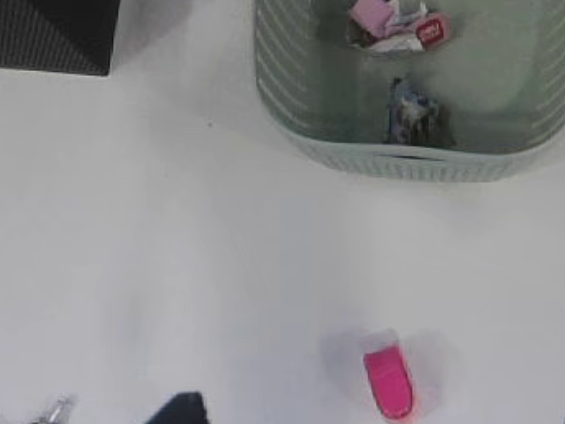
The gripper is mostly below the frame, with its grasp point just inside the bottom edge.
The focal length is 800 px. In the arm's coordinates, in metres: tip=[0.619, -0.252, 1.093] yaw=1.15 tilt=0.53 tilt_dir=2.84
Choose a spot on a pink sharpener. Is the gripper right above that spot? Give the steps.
Pink sharpener: pixel (388, 372)
Where the gripper would land: (412, 346)
Gap right in the image: about -0.011 m
Gap up in the image: about -0.012 m
Image right, in the arm's axes = (cos(yaw), sin(yaw)) = (cos(1.15), sin(1.15)) = (0.408, 0.913)
Image up, in the arm's axes = (-sin(yaw), cos(yaw)) = (-0.913, 0.408)
Move = gap right * image right + gap up * image up = -0.011 * (0.408, 0.913) + (-0.012) * (-0.913, 0.408) = (0.006, -0.015) m
Target = tip + move = (0.619, -0.252) + (0.006, -0.015) = (0.625, -0.267) m
Length of the move = sqrt(0.006^2 + (-0.015)^2) = 0.016 m
Lined up (within 0.02 m)? 0.016 < 0.02, so yes
